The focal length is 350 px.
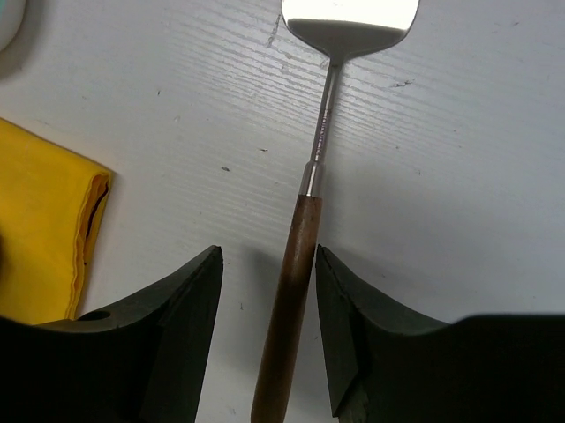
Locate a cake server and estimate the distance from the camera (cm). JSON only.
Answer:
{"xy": [300, 256], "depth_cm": 14.4}

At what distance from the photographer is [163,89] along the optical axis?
17.4 cm

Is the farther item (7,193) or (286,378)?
(7,193)

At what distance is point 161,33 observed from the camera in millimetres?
169

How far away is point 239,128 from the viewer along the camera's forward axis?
0.171 meters

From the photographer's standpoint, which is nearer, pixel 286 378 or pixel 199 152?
pixel 286 378

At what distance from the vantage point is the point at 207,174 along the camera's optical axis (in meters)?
0.178

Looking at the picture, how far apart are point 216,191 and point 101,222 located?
0.236 ft

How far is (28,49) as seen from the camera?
0.183 metres

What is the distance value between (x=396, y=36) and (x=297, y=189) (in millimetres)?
81

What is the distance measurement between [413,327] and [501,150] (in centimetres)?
12.3

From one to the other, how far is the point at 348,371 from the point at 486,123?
13.1 cm

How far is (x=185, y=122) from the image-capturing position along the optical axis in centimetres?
17.5

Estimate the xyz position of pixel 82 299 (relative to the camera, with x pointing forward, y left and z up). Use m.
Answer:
(0.205, 0.120, -0.049)

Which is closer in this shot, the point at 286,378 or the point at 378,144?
the point at 286,378

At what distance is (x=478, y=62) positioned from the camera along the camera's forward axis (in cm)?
14.8

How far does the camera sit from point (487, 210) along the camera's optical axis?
0.158m

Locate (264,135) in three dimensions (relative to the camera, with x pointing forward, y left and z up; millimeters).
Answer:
(169, 9, 40)
